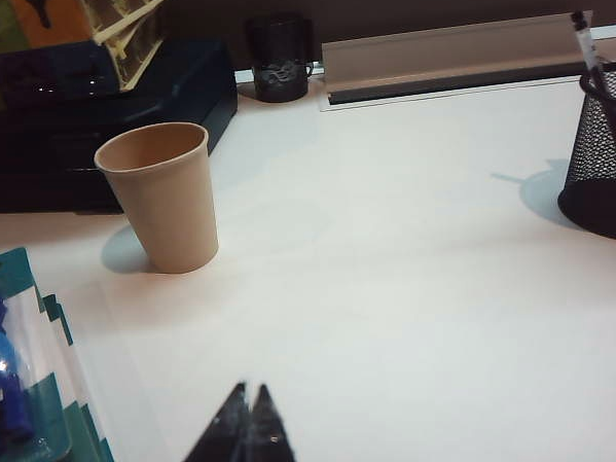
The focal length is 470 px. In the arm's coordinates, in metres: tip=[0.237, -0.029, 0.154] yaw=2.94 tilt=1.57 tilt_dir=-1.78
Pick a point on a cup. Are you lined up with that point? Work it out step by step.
Cup: at (160, 194)
Going straight down, the gripper lands: below the picture
Gap right in the picture ~ -0.086 m
Gap up in the picture ~ 0.208 m
Picture right, in the arm's axes = (cos(yaw), sin(yaw)) = (cos(2.94), sin(2.94)) = (-0.980, 0.200)
Picture up, in the arm's axes = (-sin(yaw), cos(yaw)) = (-0.200, -0.980)
Move = gap right * picture right + gap up * picture up = -0.086 * (-0.980, 0.200) + 0.208 * (-0.200, -0.980) = (0.043, -0.221) m
Goal = tip + move = (0.237, -0.029) + (0.043, -0.221) = (0.280, -0.250) m
Length of the move = sqrt(0.043**2 + (-0.221)**2) = 0.225 m
Lined up (within 0.02 m)? 0.225 >= 0.02, so no
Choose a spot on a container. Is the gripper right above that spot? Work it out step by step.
Container: at (592, 153)
Going straight down, the gripper lands: below the picture
Gap right in the picture ~ 0.204 m
Gap up in the picture ~ 0.238 m
Picture right, in the arm's axes = (cos(yaw), sin(yaw)) = (cos(2.94), sin(2.94)) = (-0.980, 0.200)
Picture up, in the arm's axes = (-sin(yaw), cos(yaw)) = (-0.200, -0.980)
Move = gap right * picture right + gap up * picture up = 0.204 * (-0.980, 0.200) + 0.238 * (-0.200, -0.980) = (-0.248, -0.192) m
Goal = tip + move = (0.237, -0.029) + (-0.248, -0.192) = (-0.011, -0.221) m
Length of the move = sqrt((-0.248)**2 + (-0.192)**2) = 0.314 m
Lined up (within 0.02 m)? 0.314 >= 0.02, so no
